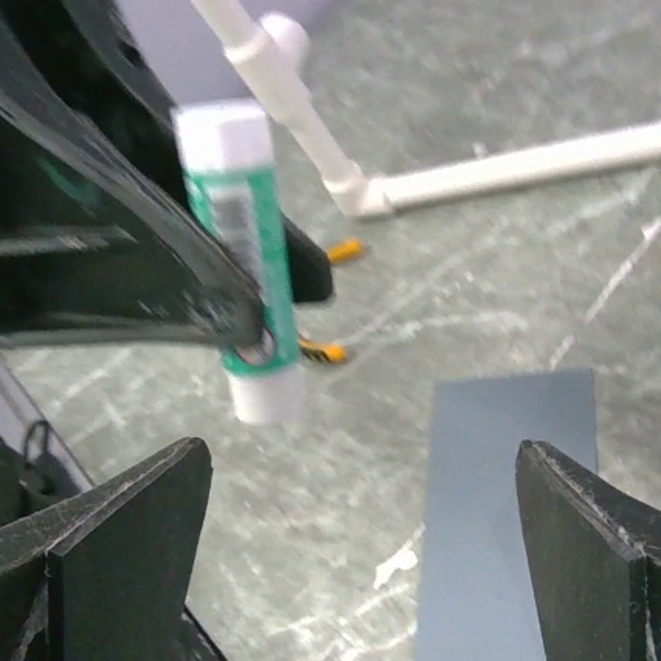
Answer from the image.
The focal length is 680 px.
Sideways adjustment for the green label at (x=233, y=197)? left by 0.028 m
How far should you strafe to line up with the glue stick at (x=224, y=131)? left by 0.029 m
What advance is still needed to bring the fingertips level with the small white cap at (x=264, y=394)? roughly 0.016 m
